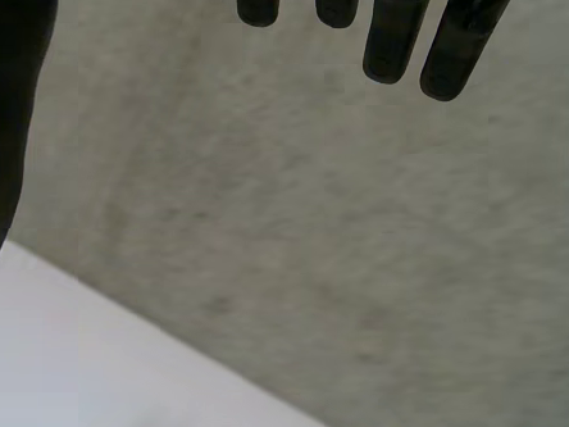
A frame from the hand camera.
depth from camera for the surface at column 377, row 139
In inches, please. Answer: Somewhere near 25 in.
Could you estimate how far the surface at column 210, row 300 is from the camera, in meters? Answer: The surface at column 210, row 300 sits about 0.68 m away.
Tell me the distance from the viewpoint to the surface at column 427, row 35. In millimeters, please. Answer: Its depth is about 625 mm.
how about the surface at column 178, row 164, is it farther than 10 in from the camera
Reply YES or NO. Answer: YES.
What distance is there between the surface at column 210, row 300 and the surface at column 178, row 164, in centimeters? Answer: Straight line: 19 cm.
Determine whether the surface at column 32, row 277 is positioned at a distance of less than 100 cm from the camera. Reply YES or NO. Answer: YES.
